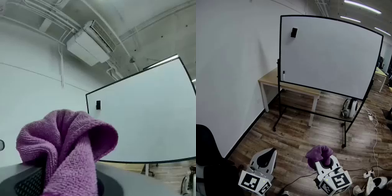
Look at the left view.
Going straight from the whiteboard located at (149, 115) to the spot at (42, 29) covers 2.2 m.
Out of the spot at (82, 62) and the whiteboard located at (149, 115), closest to the camera is the whiteboard located at (149, 115).
Of the pair the spot at (37, 101) and the spot at (109, 48), the one farther out is the spot at (109, 48).
The distance between the camera and the spot at (42, 29) comes out to 1.5 m.
The distance of the spot at (37, 101) from the spot at (109, 48) is about 1.9 m.
The spot at (87, 88) lies at roughly 2.3 m from the camera.
